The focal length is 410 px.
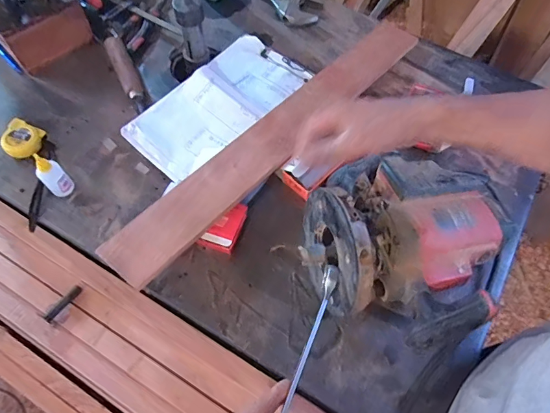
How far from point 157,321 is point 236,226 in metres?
0.171

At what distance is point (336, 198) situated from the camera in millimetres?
478

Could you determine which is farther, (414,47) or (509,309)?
(509,309)

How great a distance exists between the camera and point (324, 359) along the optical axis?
0.536 m

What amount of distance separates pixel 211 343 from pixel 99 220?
24.6cm

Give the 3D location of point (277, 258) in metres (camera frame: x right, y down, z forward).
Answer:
(0.004, 0.076, 0.602)

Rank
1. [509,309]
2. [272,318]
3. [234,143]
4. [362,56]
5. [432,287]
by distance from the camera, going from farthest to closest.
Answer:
[509,309] > [362,56] > [234,143] > [272,318] > [432,287]

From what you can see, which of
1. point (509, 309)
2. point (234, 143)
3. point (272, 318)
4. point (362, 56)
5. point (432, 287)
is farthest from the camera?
point (509, 309)

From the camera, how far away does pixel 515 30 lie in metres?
1.399

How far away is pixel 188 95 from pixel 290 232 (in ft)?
0.974

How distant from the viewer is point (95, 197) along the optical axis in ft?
2.077

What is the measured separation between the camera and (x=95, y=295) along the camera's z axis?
1.953 ft

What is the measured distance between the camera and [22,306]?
0.594 m

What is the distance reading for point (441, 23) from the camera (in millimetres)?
1651

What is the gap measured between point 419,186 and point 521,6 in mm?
1190

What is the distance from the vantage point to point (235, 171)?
2.035 ft

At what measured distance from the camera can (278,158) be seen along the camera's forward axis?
24.70 inches

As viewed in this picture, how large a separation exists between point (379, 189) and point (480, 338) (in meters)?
0.235

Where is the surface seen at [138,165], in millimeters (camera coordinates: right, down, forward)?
(-219, -66, 662)

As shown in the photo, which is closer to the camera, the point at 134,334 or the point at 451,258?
the point at 451,258

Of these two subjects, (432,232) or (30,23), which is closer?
(432,232)

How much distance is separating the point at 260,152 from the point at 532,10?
124.0 cm

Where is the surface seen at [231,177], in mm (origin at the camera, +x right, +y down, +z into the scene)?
(-65, -43, 615)
